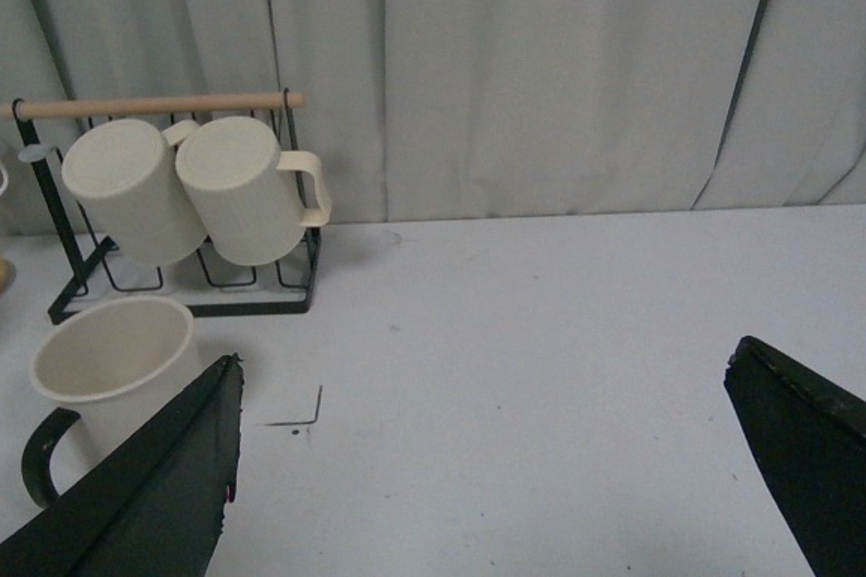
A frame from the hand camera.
Input: The gripper tips — how far from the cup seen at (234, 168)? A rough figure will do. Don't use digits.
Output: thirty-five centimetres
